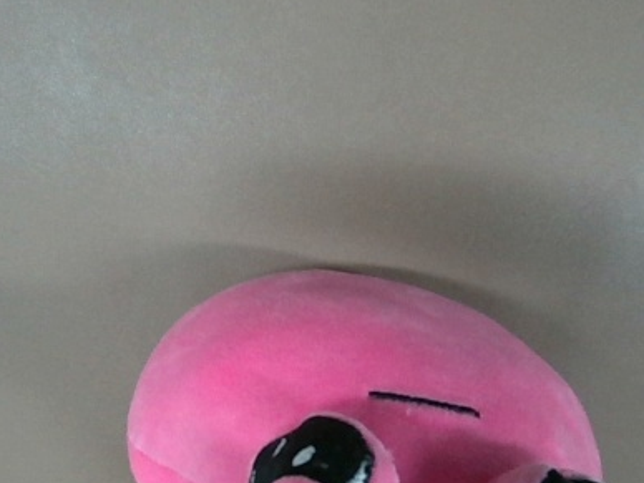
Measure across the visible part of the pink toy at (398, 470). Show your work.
Real size ≈ 17.4 cm
Edges: (133, 467), (599, 474)
Apparent size = √((599 − 133)² + (474 − 467)²) = 466 px
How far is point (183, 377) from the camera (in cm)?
22.6
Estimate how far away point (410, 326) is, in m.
0.21
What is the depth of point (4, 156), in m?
0.28
